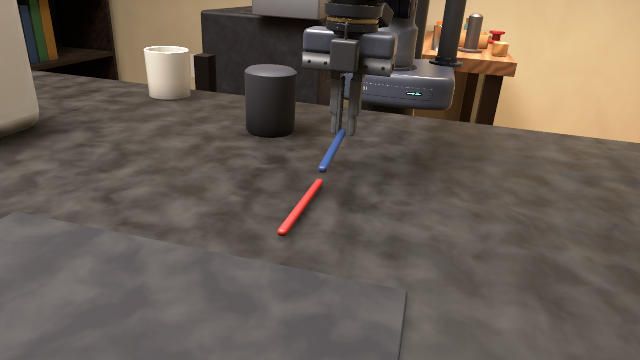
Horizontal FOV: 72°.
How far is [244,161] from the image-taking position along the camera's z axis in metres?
0.624

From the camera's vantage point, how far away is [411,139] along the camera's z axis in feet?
2.480

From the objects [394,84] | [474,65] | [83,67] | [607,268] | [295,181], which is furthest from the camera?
[83,67]

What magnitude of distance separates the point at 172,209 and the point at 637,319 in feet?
1.461

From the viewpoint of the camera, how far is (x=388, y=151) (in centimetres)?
69.5

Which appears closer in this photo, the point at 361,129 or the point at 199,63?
the point at 361,129

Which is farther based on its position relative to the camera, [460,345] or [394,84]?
[394,84]

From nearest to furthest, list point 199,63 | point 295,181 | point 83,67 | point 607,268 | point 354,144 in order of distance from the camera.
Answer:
point 607,268
point 295,181
point 354,144
point 199,63
point 83,67

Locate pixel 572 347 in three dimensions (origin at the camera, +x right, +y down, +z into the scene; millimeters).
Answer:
(187, 124, 328)

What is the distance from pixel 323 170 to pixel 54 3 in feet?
10.633

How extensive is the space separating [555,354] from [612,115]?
2.578m

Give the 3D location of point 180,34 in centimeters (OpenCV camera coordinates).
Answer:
(-90.1, -94.0, 286.9)

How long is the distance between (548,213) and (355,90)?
10.85 inches

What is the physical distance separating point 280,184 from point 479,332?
0.992 feet

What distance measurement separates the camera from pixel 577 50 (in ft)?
7.682

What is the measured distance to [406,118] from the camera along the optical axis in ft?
2.870

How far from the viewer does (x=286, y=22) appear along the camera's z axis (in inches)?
65.93

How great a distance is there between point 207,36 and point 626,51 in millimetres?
2094

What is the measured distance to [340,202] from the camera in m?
0.524

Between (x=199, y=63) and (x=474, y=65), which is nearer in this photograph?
(x=199, y=63)

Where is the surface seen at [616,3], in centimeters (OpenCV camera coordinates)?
(148.2, -88.2, 222.0)

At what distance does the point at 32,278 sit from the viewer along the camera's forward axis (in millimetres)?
359

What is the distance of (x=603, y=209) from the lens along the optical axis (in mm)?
546
